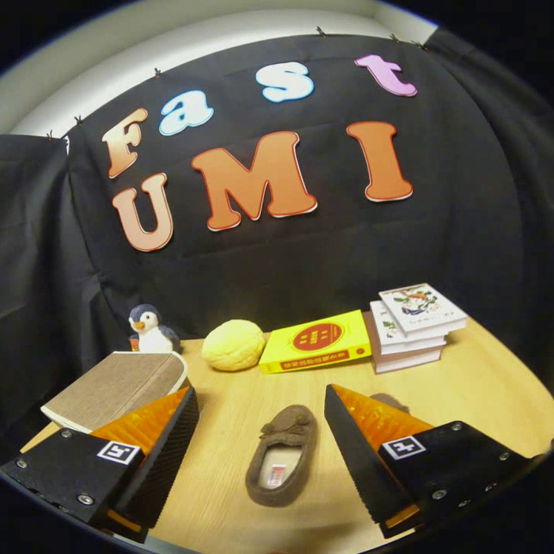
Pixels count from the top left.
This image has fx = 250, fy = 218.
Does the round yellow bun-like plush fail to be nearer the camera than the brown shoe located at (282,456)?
yes

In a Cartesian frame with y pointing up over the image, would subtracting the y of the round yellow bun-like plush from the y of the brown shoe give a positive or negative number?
negative

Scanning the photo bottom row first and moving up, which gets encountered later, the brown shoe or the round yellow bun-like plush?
the round yellow bun-like plush

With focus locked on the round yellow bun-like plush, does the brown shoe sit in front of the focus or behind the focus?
in front of the focus

